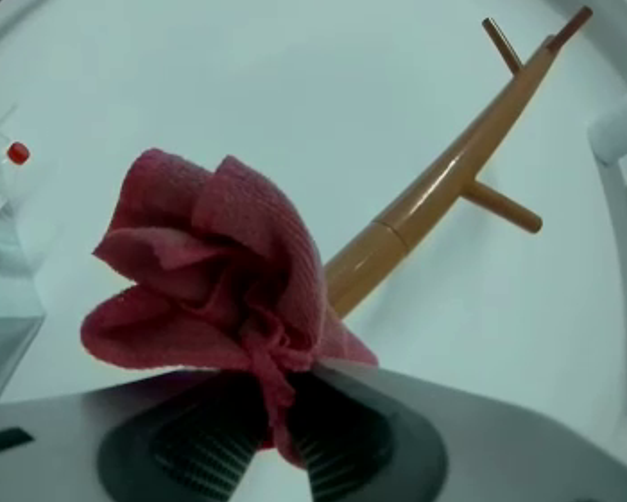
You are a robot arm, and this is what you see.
Estimate the distance between the camera and the spot at pixel (464, 350). Give it in inches. Just the number.
Answer: 15.9
How far back from the lens is the spot at pixel (138, 233) in inches? Just the number.
Answer: 3.1
From this vantage point, how far off is the red cloth @ (215, 271) in inches? Just the number.
Answer: 3.6
Please tell me the depth of the spot at pixel (146, 69) as seen from the camera. Give it in inches. Just the number.
Answer: 17.1
